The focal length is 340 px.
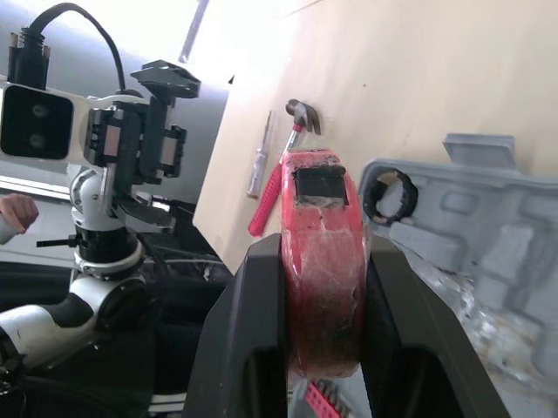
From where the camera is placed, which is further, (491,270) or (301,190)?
(491,270)

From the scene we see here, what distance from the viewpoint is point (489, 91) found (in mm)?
222

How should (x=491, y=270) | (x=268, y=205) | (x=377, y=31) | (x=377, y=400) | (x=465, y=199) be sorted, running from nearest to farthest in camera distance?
1. (x=377, y=400)
2. (x=491, y=270)
3. (x=465, y=199)
4. (x=377, y=31)
5. (x=268, y=205)

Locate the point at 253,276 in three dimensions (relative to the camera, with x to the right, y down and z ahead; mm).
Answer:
(-5, 13, 66)

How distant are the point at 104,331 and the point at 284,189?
0.36 metres

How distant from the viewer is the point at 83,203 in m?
0.30

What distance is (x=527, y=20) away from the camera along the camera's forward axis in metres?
0.21

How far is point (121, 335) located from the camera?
1.223ft

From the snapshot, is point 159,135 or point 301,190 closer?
point 301,190

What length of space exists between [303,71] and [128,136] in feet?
0.97

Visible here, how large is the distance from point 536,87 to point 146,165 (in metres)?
0.25

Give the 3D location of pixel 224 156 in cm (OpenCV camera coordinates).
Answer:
(-11.0, -10.3, 66.4)

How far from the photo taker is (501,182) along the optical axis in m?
0.18

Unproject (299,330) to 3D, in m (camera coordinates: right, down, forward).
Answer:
(0.004, 0.025, 0.072)

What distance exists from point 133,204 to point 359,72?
0.26 m

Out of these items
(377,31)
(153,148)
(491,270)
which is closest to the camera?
(491,270)

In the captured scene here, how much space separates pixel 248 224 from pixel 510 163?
36.8 centimetres

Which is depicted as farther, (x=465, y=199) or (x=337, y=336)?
(x=465, y=199)

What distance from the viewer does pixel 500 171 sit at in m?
0.18

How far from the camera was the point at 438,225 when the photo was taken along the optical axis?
0.731ft

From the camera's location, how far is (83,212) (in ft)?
1.02

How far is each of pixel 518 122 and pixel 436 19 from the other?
0.414 feet

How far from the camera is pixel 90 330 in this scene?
1.145 feet
